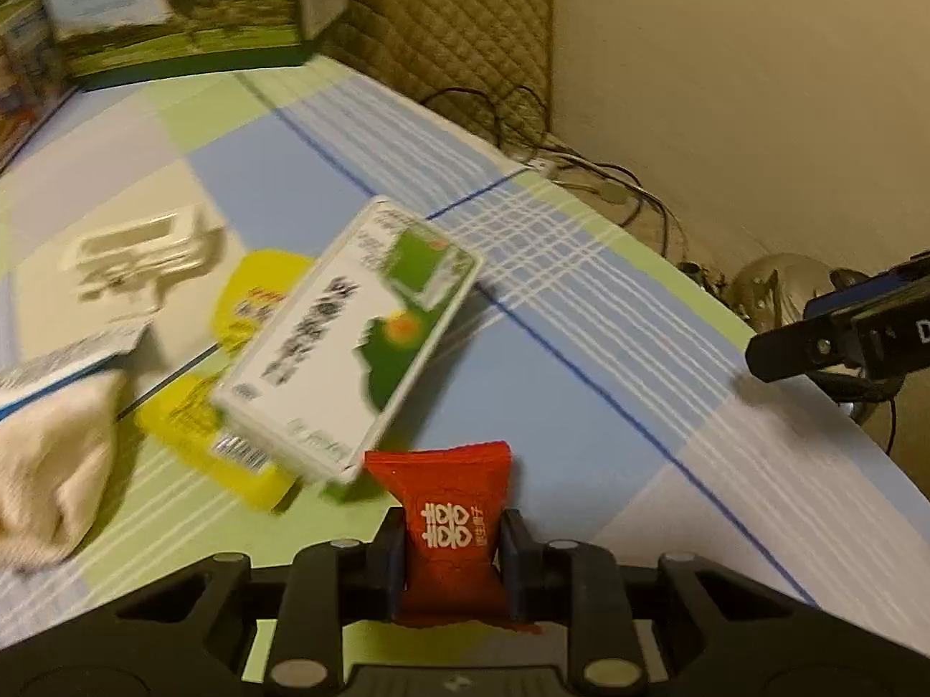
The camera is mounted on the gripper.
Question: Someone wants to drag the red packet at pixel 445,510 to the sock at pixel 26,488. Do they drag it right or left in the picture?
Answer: left

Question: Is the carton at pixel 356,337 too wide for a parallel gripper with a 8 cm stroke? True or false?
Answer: false

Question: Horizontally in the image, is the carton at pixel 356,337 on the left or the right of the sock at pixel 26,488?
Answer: right

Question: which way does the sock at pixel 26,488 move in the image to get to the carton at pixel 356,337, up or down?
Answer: up

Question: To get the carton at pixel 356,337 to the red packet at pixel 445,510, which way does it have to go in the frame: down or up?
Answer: down

